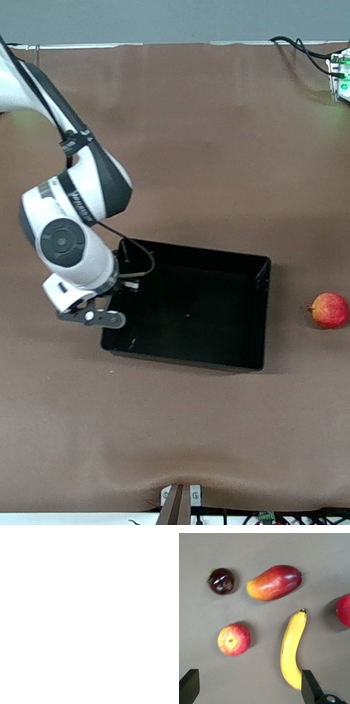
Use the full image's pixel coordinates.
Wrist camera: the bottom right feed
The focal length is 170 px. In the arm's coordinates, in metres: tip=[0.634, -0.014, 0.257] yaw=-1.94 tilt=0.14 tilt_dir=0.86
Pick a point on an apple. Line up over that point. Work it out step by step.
Apple: at (234, 639)
Where the gripper would land: (271, 633)
Offset right in the image ≈ -0.074 m
Offset up in the image ≈ -0.003 m
Image right, in the arm's axes = (cos(yaw), sin(yaw)) = (cos(-1.94), sin(-1.94)) = (-0.361, -0.933)
Image up, in the arm's axes = (-sin(yaw), cos(yaw)) = (0.933, -0.361)
Move = offset right × image right + offset up × image up = -0.074 × (-0.361, -0.933) + (-0.003) × (0.933, -0.361) = (0.024, 0.070) m
Goal = tip + move = (0.634, -0.014) + (0.024, 0.070) = (0.658, 0.056) m
Length of the move = √(0.024² + 0.070²) = 0.074 m
Lined up before moving (within 0.02 m)? 0.074 ≥ 0.02, so no
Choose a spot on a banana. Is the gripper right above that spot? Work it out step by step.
Banana: at (292, 649)
Where the gripper would land: (271, 633)
Offset right in the image ≈ 0.051 m
Offset up in the image ≈ -0.032 m
Image right, in the arm's axes = (cos(yaw), sin(yaw)) = (cos(-1.94), sin(-1.94)) = (-0.361, -0.933)
Image up, in the arm's axes = (-sin(yaw), cos(yaw)) = (0.933, -0.361)
Move = offset right × image right + offset up × image up = 0.051 × (-0.361, -0.933) + (-0.032) × (0.933, -0.361) = (-0.048, -0.036) m
Goal = tip + move = (0.634, -0.014) + (-0.048, -0.036) = (0.586, -0.050) m
Length of the move = √((-0.048)² + (-0.036)²) = 0.060 m
Lined up (within 0.02 m)? 0.060 ≥ 0.02, so no
